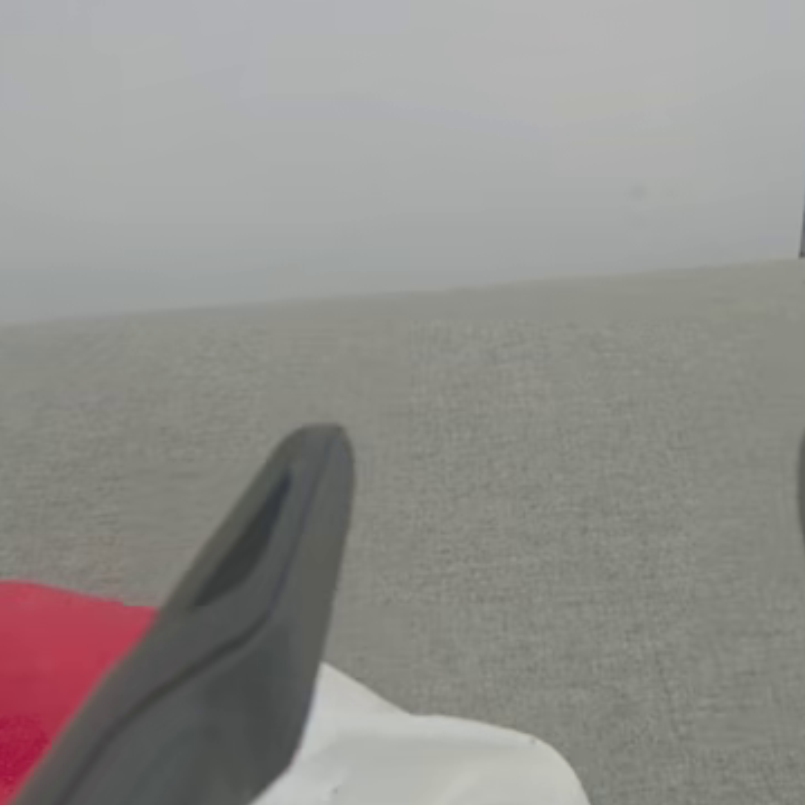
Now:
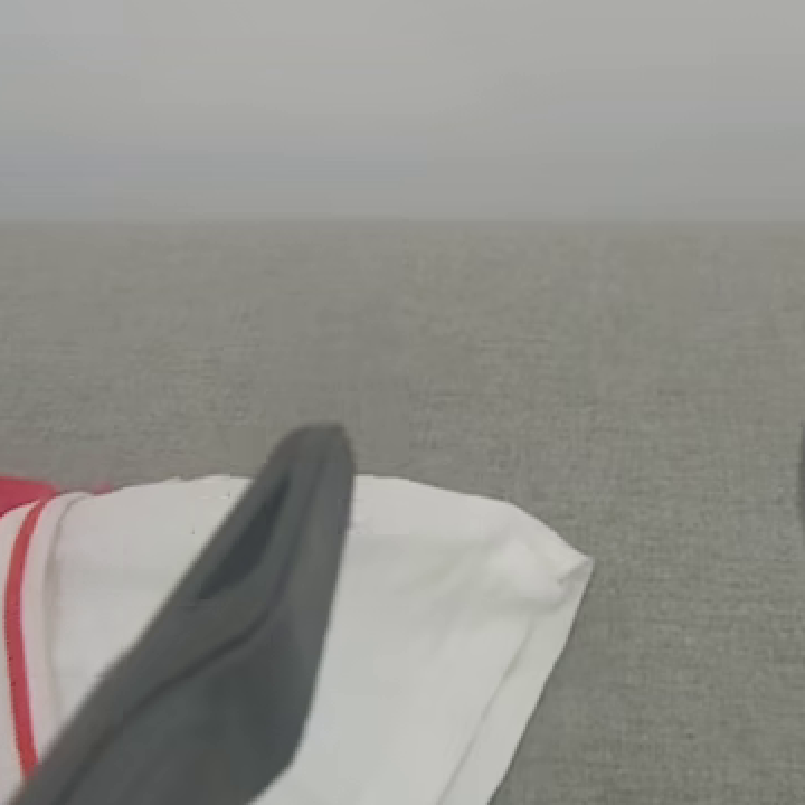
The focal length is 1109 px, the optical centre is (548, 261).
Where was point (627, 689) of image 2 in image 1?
[354, 630]
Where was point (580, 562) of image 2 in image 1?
hidden
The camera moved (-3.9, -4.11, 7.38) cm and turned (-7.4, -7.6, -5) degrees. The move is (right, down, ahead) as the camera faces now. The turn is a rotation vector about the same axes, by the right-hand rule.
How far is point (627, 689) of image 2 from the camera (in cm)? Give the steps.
Match in image 1: (354, 630)
Lens distortion: small
Without the rotation = (354, 630) rotated by (7.4, 7.6, 5) degrees = (483, 461)
Shift in y = 461 − 689 = -228 px
Pixels from centre = 461 − 261 = 200 px
Depth = (focal length × move down − pixels from centre × move ahead) / shift = (1109 × (-4.11) − 200 × 7.38) / (-228) = (-4557.99 − 1476) / (-228) = -6033.99 / (-228) = 26.5 cm
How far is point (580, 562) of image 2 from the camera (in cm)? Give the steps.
Match in image 1: hidden, so can't triangulate
Depth by eye ≈ 27.1 cm
